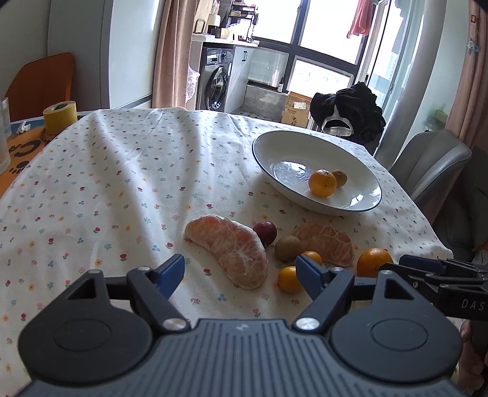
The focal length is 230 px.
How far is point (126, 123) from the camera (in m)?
0.399
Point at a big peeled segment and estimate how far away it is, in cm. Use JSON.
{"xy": [227, 254], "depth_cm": 20.3}
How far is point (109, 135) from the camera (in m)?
0.340
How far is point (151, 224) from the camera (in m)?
0.211
